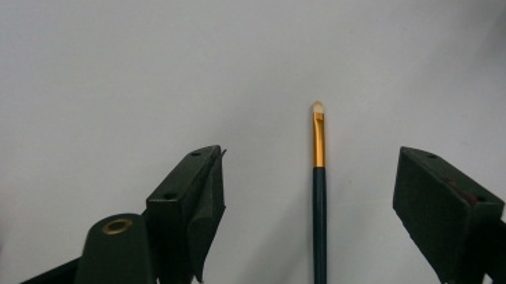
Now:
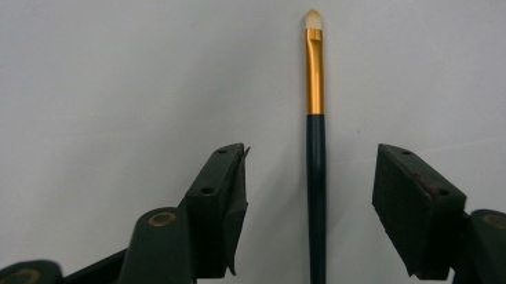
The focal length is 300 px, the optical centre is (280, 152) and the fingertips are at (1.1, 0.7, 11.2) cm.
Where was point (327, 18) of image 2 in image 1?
[328, 106]
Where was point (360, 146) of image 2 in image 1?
[352, 193]
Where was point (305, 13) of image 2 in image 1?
[312, 103]
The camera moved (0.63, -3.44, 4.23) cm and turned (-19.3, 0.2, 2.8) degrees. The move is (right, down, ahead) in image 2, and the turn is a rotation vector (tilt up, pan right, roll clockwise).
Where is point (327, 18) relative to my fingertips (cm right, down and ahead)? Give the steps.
In image 1: (328, 106)
Lens distortion: small
With the camera's turn undone = (328, 106) rotated by (19.3, -0.2, -2.8) degrees = (327, -10)
Shift in y = -10 − 18 = -28 px
Pixels from centre = -10 − 152 = -162 px
Depth = (focal length × move down − pixels from centre × move ahead) / shift = (300 × (-3.44) − (-162) × 4.23) / (-28) = (-1032 − (-685.26)) / (-28) = -346.74 / (-28) = 12.4 cm
Right of the camera = (x − centre x) × depth / focal length = (327 − 280) × 12.4 / 300 = 1.9 cm
Down from the camera = (y − centre y) × depth / focal length = (18 − 152) × 12.4 / 300 = -5.5 cm
From the fingertips = (right, down, depth) − fingertips = (1.9, -5.5, 12.4) − (1.1, 0.7, 11.2) = (0.8, -6.2, 1.2) cm
Is that point where the fingertips would close? no
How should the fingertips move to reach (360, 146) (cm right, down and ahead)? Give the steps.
In image 1: (352, 193)
Lens distortion: small
With the camera's turn undone = (352, 193) rotated by (19.3, -0.2, -2.8) degrees = (351, 87)
Shift in y = 87 − 146 = -59 px
Pixels from centre = 87 − 152 = -65 px
Depth = (focal length × move down − pixels from centre × move ahead) / shift = (300 × (-3.44) − (-65) × 4.23) / (-59) = (-1032 − (-274.95)) / (-59) = -757.05 / (-59) = 12.8 cm
Right of the camera = (x − centre x) × depth / focal length = (360 − 280) × 12.8 / 300 = 3.4 cm
Down from the camera = (y − centre y) × depth / focal length = (146 − 152) × 12.8 / 300 = -0.3 cm
From the fingertips = (right, down, depth) − fingertips = (3.4, -0.3, 12.8) − (1.1, 0.7, 11.2) = (2.3, -1.0, 1.6) cm
Is that point where the fingertips would close? no
